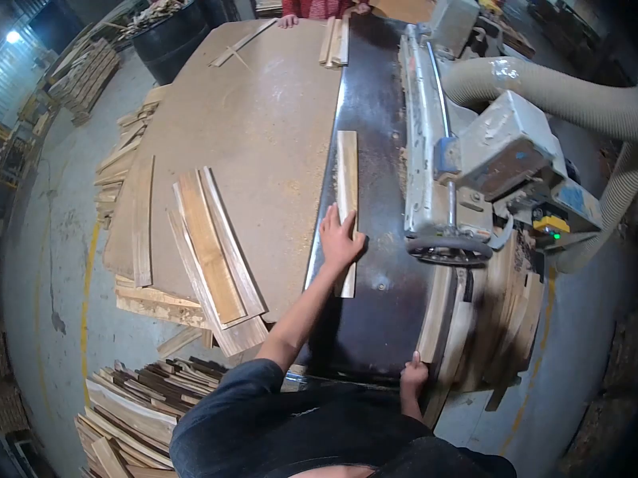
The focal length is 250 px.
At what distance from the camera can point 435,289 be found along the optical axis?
634mm

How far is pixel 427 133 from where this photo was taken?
0.564 m

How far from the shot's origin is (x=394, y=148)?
0.725 metres

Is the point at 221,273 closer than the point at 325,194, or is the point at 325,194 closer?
the point at 221,273

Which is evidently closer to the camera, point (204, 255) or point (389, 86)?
point (204, 255)

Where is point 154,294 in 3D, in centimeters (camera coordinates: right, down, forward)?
(-53.5, 18.4, 65.9)

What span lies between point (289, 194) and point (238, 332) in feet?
1.396

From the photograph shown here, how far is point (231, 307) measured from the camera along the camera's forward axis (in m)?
0.614

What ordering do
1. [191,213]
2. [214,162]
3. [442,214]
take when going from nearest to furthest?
[442,214]
[191,213]
[214,162]

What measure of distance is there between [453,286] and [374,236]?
27.1 centimetres

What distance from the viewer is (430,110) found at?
1.914 ft

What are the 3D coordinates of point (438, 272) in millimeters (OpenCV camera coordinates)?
(352, 96, 652)

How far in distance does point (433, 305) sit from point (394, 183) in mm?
374

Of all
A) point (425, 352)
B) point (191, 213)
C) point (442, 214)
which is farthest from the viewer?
point (191, 213)

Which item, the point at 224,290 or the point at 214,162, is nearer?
the point at 224,290

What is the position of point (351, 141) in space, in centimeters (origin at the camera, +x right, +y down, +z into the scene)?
(10.3, -30.0, 71.1)

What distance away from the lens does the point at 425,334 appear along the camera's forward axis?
1.981 ft

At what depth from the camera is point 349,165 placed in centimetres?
69.4

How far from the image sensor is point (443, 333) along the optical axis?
1.932 feet

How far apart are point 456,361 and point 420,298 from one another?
0.224 metres

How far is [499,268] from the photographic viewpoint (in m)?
0.610

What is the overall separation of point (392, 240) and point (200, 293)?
0.568m

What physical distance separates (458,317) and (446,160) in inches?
16.38
